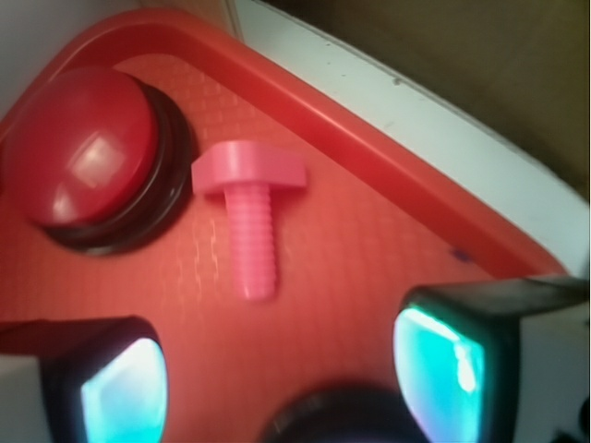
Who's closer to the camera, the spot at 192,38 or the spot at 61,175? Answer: the spot at 61,175
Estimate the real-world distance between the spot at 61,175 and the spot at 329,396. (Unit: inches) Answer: 5.3 inches
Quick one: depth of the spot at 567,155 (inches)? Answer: 5.2 inches
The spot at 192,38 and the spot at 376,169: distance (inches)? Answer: 4.4 inches
